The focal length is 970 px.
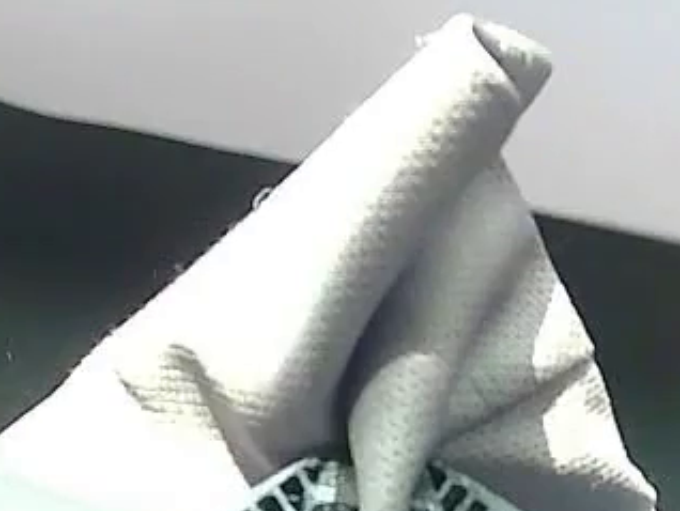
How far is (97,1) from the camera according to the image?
18.65 inches

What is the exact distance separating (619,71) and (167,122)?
229mm

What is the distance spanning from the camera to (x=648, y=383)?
1.344 feet

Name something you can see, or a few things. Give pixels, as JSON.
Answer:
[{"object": "grey shirt", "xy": [373, 317]}]

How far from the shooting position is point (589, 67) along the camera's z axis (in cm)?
40.6

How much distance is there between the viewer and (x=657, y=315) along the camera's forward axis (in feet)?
1.413

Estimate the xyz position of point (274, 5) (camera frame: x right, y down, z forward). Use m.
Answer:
(-0.028, -0.110, 0.440)

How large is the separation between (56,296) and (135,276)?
1.41 inches

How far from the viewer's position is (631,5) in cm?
38.0

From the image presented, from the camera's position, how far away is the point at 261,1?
17.36 inches

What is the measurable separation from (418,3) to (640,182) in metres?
0.130

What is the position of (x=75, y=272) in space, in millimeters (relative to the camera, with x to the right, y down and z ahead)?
(-122, 8, 460)

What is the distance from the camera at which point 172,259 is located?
461 millimetres

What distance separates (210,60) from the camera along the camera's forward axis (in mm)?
473

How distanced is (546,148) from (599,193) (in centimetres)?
3.5
